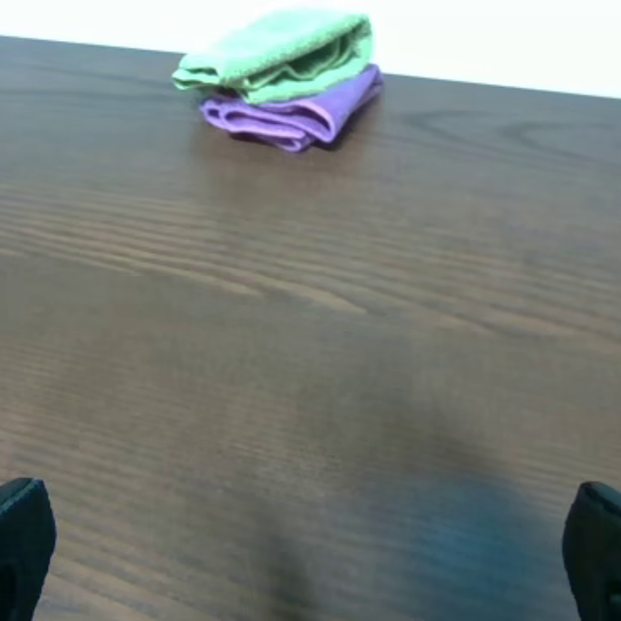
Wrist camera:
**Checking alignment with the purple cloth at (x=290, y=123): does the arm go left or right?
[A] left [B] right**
A

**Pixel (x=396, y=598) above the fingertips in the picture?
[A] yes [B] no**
B

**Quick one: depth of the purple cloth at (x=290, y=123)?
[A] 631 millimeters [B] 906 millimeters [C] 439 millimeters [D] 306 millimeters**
C

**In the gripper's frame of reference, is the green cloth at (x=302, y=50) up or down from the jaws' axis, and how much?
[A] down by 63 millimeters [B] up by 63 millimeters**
B

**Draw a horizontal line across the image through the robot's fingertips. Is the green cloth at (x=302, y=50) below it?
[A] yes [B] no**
B

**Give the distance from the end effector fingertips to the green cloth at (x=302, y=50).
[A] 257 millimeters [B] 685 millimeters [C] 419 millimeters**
C

